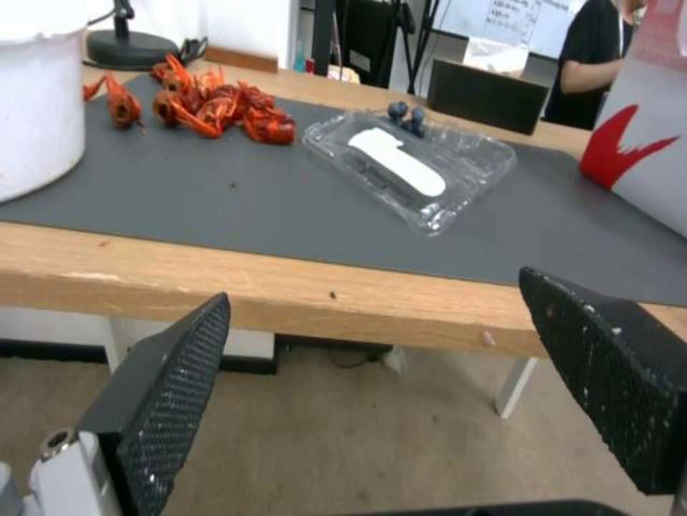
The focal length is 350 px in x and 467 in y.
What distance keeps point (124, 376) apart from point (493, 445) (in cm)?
126.6

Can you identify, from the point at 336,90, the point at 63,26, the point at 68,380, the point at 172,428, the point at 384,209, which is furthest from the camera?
the point at 68,380

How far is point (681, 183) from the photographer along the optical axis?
442 millimetres

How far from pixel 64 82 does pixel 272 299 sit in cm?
20.9

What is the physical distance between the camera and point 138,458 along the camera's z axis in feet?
0.222

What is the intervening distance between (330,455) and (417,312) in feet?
2.827

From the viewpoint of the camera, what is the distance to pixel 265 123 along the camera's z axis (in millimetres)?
423

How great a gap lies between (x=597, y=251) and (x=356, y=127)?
0.300m

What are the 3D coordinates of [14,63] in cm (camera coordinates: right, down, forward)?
(-21.3, -9.8, 22.1)

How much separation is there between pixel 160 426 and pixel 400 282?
0.218m

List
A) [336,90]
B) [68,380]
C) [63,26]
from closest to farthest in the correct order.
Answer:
[63,26]
[336,90]
[68,380]

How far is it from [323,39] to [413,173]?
668 millimetres

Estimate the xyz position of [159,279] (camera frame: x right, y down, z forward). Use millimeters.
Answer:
(-122, 8, 228)

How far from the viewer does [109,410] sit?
6.9 cm

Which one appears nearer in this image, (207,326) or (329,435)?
(207,326)

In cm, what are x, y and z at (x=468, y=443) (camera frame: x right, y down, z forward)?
(40.8, 43.8, 112.3)

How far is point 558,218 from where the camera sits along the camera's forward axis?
427mm

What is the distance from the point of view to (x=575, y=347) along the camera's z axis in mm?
91

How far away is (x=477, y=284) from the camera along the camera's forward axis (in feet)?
0.955

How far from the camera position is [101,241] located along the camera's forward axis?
9.69 inches

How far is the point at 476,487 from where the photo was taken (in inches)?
40.33

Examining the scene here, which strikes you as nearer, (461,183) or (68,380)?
(461,183)

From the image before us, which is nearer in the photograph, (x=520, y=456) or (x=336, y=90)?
(x=336, y=90)
